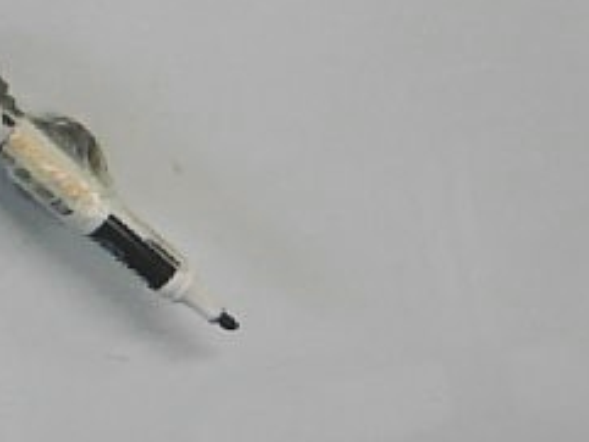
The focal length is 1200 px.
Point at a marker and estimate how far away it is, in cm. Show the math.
Position in the image: (52, 159)
Endpoints: (45, 210), (95, 143)
Size in the image = sqrt((95 - 45)^2 + (210 - 143)^2) = 84 px
Real size ≈ 2.7 cm
Depth = focal length * real size / size in the image = 1200 * 2.7 / 84 = 38.6 cm
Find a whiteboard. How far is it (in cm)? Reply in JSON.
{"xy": [541, 130], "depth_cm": 39.5}
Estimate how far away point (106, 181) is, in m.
0.370
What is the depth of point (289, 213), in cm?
39.8
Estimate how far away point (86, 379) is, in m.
0.416
